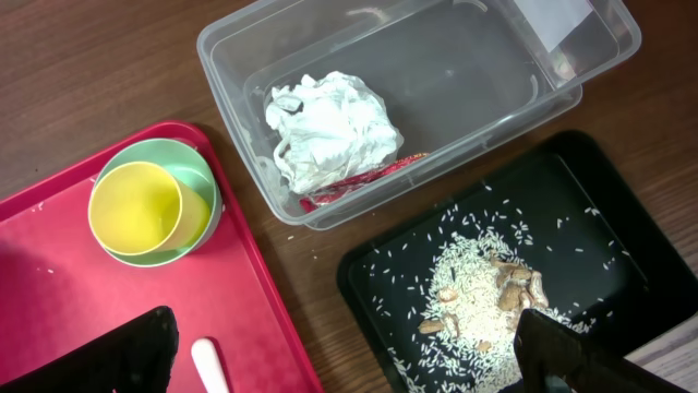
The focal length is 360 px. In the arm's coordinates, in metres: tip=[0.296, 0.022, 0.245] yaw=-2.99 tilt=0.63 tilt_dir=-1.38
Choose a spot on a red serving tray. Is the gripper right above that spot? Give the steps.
Red serving tray: pixel (63, 306)
Where the gripper would land: (354, 285)
Offset right in the picture ~ -0.293 m
Offset up in the picture ~ -0.025 m
Picture right, in the arm's axes = (cos(yaw), sin(yaw)) = (cos(-2.99), sin(-2.99)) = (-0.989, -0.151)
Picture up, in the arm's axes = (-sin(yaw), cos(yaw)) = (0.151, -0.989)
Move = offset right * picture right + offset up * picture up = -0.293 * (-0.989, -0.151) + (-0.025) * (0.151, -0.989) = (0.286, 0.069) m
Target = tip + move = (0.296, 0.022) + (0.286, 0.069) = (0.582, 0.091) m
Length of the move = sqrt(0.286**2 + 0.069**2) = 0.294 m
Lined up (within 0.02 m)? 0.294 >= 0.02, so no
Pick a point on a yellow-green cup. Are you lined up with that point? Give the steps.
Yellow-green cup: pixel (148, 212)
Where the gripper would land: (354, 285)
Offset right in the picture ~ -0.191 m
Offset up in the picture ~ 0.065 m
Picture right, in the arm's axes = (cos(yaw), sin(yaw)) = (cos(-2.99), sin(-2.99)) = (-0.989, -0.151)
Picture up, in the arm's axes = (-sin(yaw), cos(yaw)) = (0.151, -0.989)
Move = offset right * picture right + offset up * picture up = -0.191 * (-0.989, -0.151) + 0.065 * (0.151, -0.989) = (0.199, -0.035) m
Target = tip + move = (0.296, 0.022) + (0.199, -0.035) = (0.495, -0.013) m
Length of the move = sqrt(0.199**2 + (-0.035)**2) = 0.202 m
Lined up (within 0.02 m)? 0.202 >= 0.02, so no
